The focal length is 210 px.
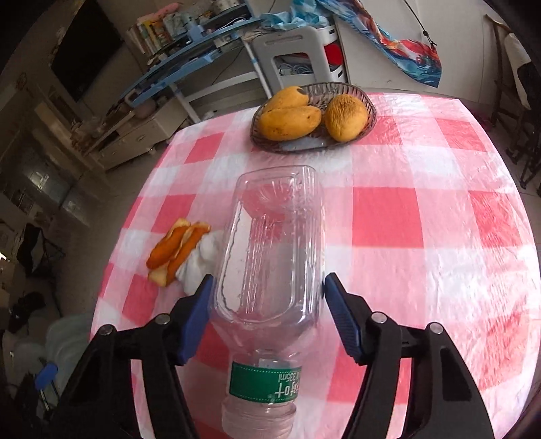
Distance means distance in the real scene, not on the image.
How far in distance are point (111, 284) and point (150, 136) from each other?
1407mm

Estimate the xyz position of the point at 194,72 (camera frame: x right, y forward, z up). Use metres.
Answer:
(-0.521, 1.062, 1.057)

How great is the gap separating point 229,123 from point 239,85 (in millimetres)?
1158

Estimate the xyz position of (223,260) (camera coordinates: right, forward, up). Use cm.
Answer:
(-2.6, 11.0, -1.8)

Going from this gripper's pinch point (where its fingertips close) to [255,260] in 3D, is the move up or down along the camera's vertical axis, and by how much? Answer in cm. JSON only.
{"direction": "up", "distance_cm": 1.8}

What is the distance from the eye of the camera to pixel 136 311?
0.17m

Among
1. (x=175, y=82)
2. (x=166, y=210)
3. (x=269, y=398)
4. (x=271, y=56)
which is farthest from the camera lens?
(x=175, y=82)

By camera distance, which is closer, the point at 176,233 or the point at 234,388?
the point at 234,388

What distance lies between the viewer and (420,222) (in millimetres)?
127

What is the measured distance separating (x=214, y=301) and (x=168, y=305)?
0.10 metres

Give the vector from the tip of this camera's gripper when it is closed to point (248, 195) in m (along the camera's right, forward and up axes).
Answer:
(-0.016, 0.006, 0.057)

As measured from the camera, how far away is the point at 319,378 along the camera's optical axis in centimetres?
10.2

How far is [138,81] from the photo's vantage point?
0.67 m

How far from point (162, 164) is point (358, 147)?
0.29 metres

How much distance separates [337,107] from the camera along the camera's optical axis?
18.0cm

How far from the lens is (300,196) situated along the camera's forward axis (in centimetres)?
12.8

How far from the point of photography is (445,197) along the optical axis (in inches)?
4.95

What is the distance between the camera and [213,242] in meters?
0.16

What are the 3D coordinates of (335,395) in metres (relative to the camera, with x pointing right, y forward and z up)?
(0.040, 0.092, -0.104)

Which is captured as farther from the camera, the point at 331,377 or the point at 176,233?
the point at 176,233

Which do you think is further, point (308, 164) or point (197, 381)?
point (308, 164)

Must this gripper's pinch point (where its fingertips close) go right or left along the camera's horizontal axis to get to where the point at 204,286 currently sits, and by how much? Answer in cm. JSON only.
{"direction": "left", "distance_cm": 3.5}

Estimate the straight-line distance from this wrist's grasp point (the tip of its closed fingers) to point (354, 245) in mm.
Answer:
64

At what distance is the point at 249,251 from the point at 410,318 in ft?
0.36

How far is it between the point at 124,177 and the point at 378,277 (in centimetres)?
200.2

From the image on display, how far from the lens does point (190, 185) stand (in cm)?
24.1

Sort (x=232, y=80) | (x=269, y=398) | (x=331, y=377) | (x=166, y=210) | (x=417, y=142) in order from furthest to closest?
(x=232, y=80) > (x=166, y=210) > (x=417, y=142) > (x=331, y=377) > (x=269, y=398)
